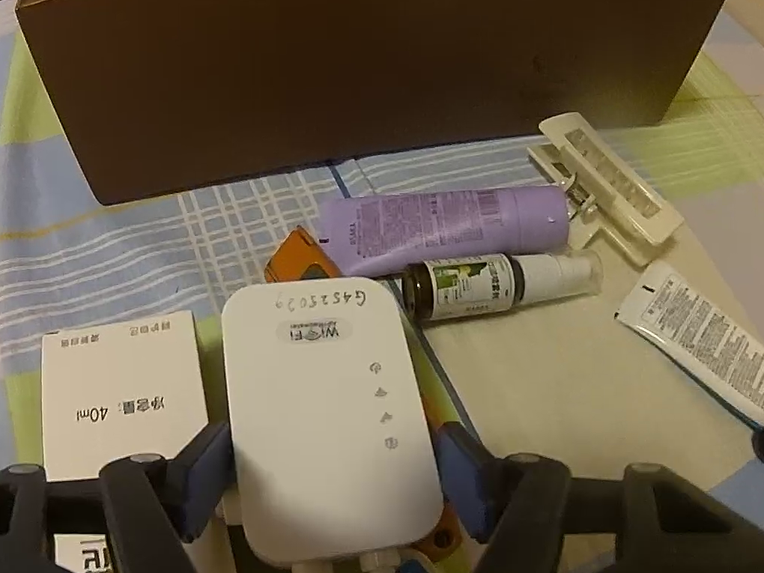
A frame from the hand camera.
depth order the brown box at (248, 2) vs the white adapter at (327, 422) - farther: brown box
